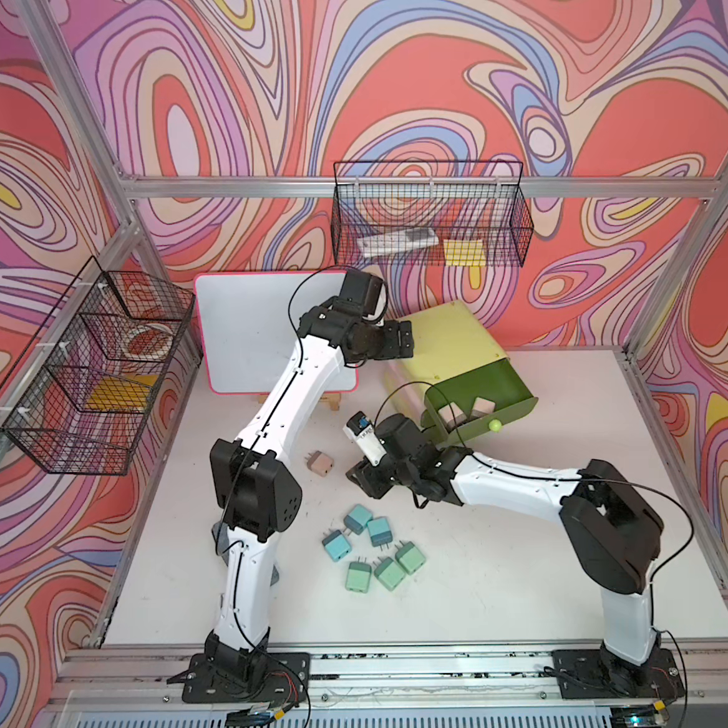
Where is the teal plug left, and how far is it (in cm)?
(335, 542), 87.4 cm
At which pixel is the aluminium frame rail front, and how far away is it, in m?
(146, 675), 0.762 m
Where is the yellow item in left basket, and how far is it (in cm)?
(108, 393), 72.8 cm
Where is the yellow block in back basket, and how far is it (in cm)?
(458, 249), 92.3 cm
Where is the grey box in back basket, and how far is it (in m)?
(411, 237), 0.901 m
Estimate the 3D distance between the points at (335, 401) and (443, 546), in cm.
41.6
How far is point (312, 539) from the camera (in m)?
0.904
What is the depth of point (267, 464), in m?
0.530
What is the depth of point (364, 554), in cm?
87.3
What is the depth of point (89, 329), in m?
0.785
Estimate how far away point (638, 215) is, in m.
0.983
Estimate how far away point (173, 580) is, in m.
0.854
